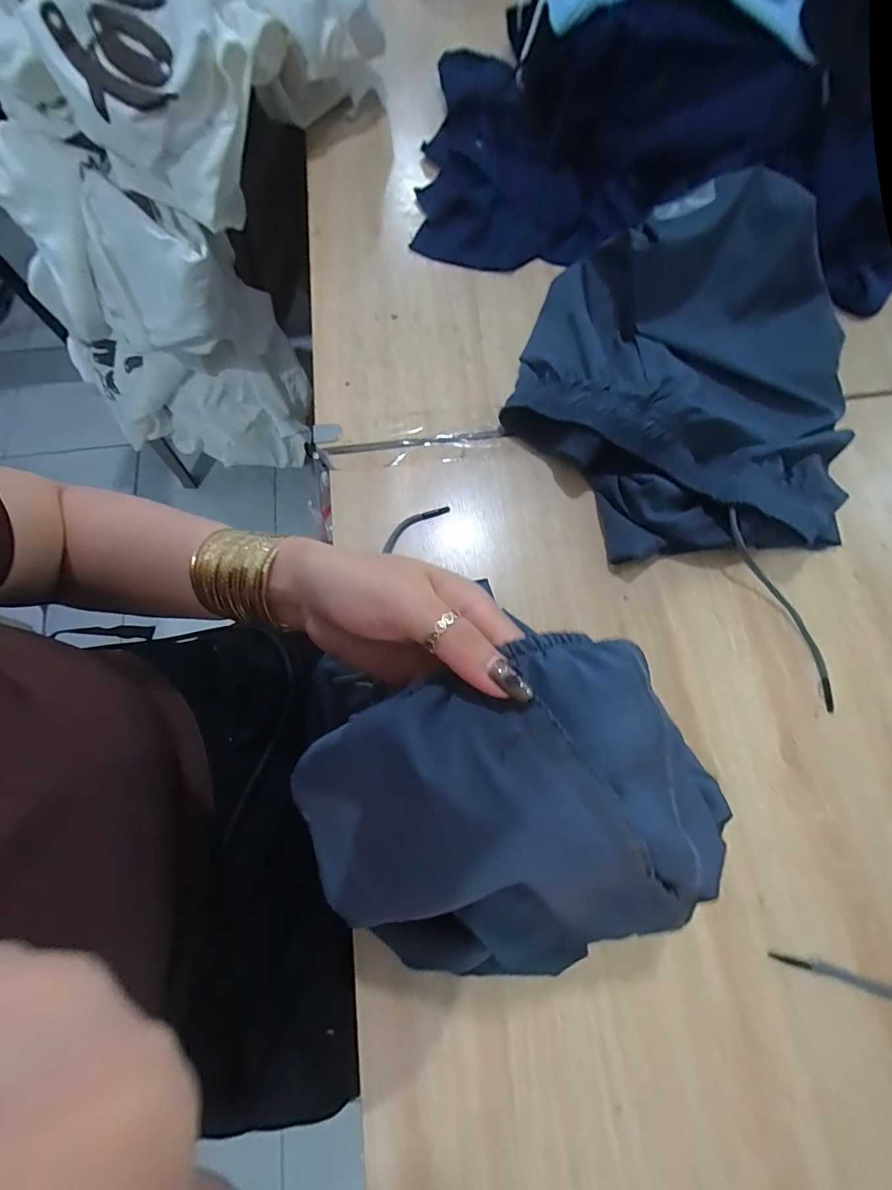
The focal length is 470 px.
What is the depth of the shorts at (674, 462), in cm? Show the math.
Opposite edges: (745, 169), (830, 711)
Actual size ≈ 50.0 cm
Size in the image = √((830 - 745)² + (711 - 169)²) = 549 px
Distance from the camera = focal length × actual size / size in the image = 470 × 50.0 / 549 = 42.8 cm
